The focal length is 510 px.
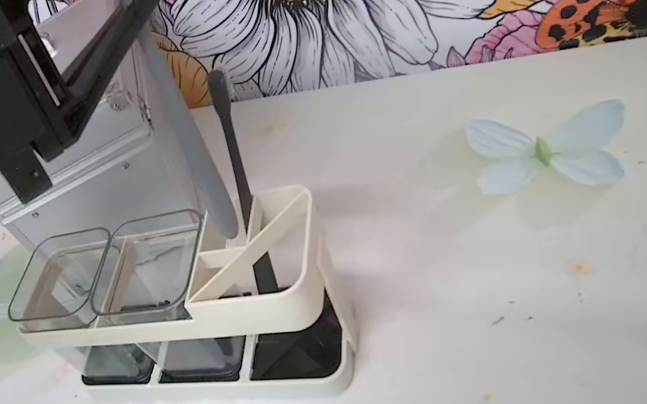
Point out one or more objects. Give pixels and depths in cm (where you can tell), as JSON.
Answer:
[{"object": "white toothbrush holder", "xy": [309, 293], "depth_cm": 28.7}, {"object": "black toothbrush", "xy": [230, 142]}]

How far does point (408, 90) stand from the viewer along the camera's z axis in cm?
54.7

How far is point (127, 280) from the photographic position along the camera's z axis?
13.65 inches

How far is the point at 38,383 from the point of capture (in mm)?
420

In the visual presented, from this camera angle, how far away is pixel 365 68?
0.592 metres

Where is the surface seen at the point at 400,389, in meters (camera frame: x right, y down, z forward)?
(0.047, 0.116, 0.351)

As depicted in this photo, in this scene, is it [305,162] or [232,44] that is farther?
[232,44]

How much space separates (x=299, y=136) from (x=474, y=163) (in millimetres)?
170

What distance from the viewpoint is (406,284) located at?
402 mm

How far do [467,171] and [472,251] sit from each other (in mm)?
76

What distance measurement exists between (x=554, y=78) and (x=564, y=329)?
22.6cm

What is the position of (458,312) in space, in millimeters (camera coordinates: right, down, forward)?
(87, 73, 380)

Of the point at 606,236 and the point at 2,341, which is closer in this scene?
the point at 606,236

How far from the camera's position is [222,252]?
12.12 inches

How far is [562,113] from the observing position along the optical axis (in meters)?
0.476

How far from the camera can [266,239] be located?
0.308m

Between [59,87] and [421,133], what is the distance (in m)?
0.361

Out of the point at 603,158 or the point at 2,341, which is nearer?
the point at 603,158
